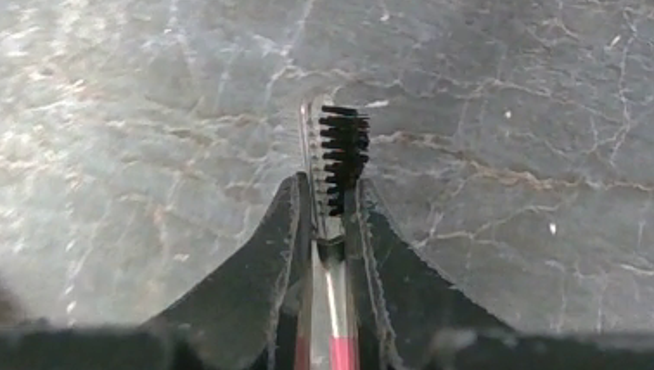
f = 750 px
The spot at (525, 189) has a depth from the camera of 174 mm.
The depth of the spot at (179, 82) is 167 mm.
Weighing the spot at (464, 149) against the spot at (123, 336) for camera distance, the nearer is the spot at (123, 336).
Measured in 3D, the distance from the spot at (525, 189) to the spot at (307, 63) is 58 mm.
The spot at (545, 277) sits 179 mm from the camera.
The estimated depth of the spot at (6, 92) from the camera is 168 mm.
